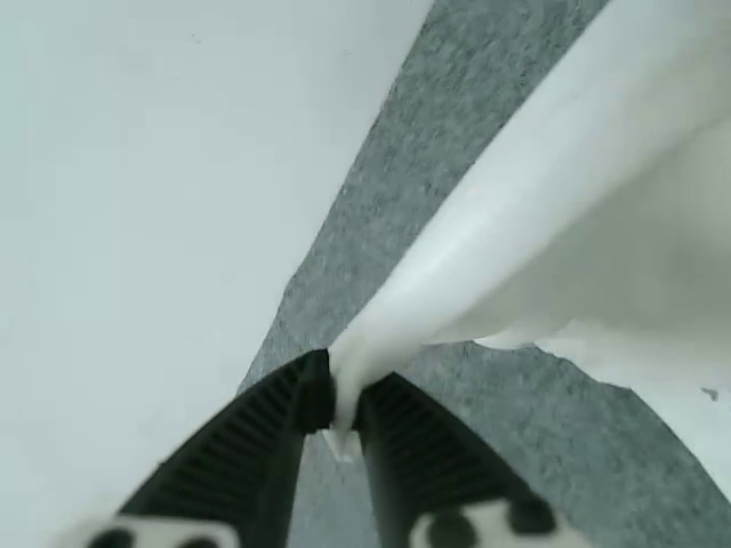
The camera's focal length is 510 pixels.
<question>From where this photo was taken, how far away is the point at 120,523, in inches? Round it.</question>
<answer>3 inches</answer>
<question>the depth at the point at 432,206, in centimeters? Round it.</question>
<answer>31 centimeters</answer>
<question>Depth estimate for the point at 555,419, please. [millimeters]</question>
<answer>237 millimeters</answer>
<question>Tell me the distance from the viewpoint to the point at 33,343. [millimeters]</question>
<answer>321 millimeters</answer>
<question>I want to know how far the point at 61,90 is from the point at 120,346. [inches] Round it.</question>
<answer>7 inches</answer>
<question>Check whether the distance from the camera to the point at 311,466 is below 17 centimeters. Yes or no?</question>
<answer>no</answer>
